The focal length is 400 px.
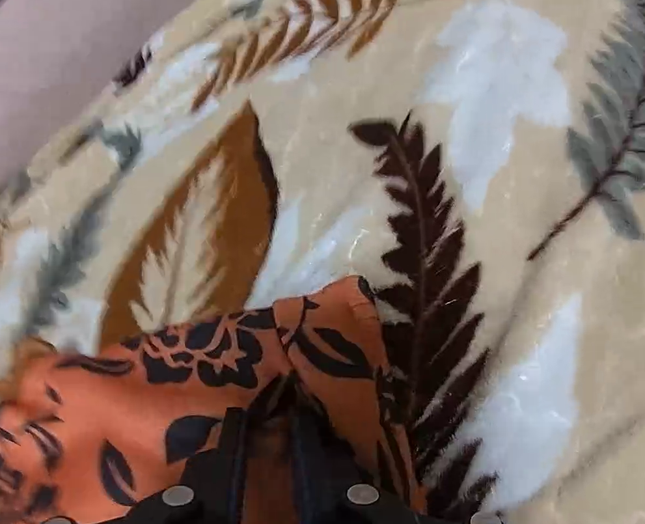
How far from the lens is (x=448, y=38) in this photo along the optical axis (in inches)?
7.57

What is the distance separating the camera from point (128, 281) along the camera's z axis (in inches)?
8.85

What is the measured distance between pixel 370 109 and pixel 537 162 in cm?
8.8

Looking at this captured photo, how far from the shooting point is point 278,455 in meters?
0.110

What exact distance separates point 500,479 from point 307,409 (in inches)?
2.78

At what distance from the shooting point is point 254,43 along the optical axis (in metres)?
0.273

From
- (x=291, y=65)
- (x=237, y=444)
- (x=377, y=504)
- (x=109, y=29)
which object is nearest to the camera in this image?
(x=377, y=504)

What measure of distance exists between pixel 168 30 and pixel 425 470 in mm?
396

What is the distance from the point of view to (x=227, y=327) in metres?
0.136

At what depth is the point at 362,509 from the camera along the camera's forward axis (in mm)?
70

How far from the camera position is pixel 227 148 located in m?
0.232

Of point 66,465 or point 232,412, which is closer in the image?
point 232,412

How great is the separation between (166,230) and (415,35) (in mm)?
190

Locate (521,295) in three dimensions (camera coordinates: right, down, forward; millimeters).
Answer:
(73, 10, 133)

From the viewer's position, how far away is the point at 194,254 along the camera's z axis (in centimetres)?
21.1

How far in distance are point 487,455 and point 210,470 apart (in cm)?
9.0

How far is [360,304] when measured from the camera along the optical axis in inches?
5.29

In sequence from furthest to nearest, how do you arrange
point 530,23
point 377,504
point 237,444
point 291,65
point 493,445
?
point 291,65 > point 530,23 > point 493,445 > point 237,444 > point 377,504

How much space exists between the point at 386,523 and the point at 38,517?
0.548ft

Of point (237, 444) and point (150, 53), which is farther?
point (150, 53)

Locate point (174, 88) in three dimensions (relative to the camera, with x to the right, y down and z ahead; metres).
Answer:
(-0.116, -0.147, 0.291)

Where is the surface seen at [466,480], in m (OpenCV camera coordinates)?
(0.051, 0.071, 0.114)
